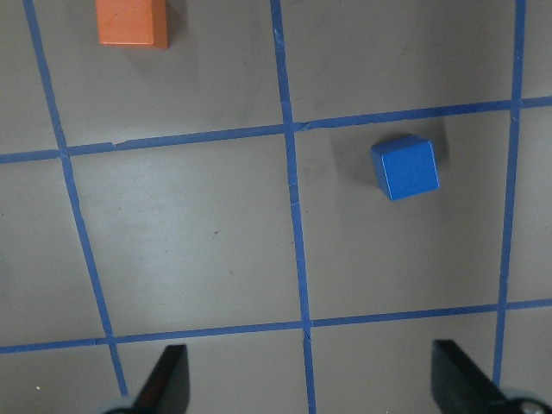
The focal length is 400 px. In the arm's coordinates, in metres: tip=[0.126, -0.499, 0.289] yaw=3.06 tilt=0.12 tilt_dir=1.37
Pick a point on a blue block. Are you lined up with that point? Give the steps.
Blue block: pixel (404, 166)
Where the gripper would land: (292, 199)
Gap right in the picture ≈ 0.106 m
Gap up in the picture ≈ 0.042 m
Picture right, in the arm's axes = (cos(yaw), sin(yaw)) = (cos(3.06), sin(3.06)) = (-0.997, 0.082)
Picture up, in the arm's axes = (-sin(yaw), cos(yaw)) = (-0.082, -0.997)
Move = gap right × picture right + gap up × picture up = 0.106 × (-0.997, 0.082) + 0.042 × (-0.082, -0.997) = (-0.109, -0.033) m
Goal = tip + move = (0.126, -0.499) + (-0.109, -0.033) = (0.017, -0.532) m
Length of the move = √((-0.109)² + (-0.033)²) = 0.114 m
Lined up (within 0.02 m)? 0.114 ≥ 0.02, so no
